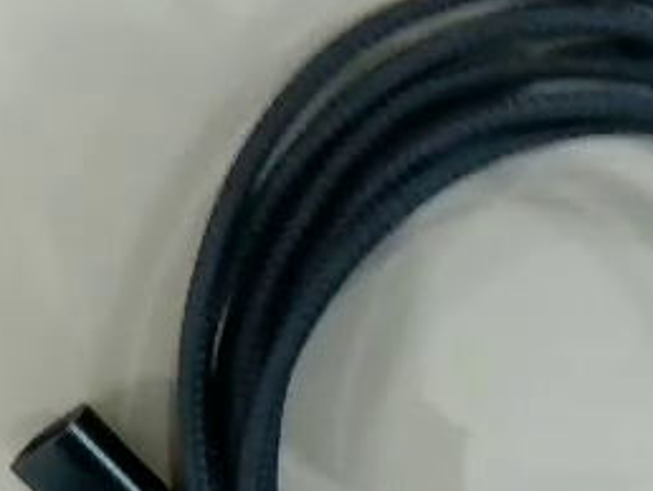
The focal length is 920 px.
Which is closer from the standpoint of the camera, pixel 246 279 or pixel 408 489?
pixel 246 279

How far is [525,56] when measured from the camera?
13.3 centimetres

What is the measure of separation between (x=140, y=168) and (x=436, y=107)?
4.4cm

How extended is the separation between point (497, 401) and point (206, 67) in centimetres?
7.3

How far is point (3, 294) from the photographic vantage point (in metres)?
0.14

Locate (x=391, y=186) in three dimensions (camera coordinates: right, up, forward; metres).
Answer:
(0.009, 0.009, 0.130)

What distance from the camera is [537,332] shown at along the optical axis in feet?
0.50

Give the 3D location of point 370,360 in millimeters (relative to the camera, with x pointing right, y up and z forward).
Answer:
(7, -18, 147)

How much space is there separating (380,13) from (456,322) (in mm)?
51

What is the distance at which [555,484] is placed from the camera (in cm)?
15.9

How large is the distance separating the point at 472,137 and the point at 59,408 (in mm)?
76

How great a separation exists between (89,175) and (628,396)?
0.10 metres

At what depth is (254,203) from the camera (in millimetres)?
131

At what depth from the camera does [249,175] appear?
130mm

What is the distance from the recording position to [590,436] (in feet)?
0.52

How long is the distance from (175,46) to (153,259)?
0.106 ft

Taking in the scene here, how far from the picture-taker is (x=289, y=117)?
0.13 metres

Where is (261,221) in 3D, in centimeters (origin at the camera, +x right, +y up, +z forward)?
(-0.9, 0.4, 13.1)

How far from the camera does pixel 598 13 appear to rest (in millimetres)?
132
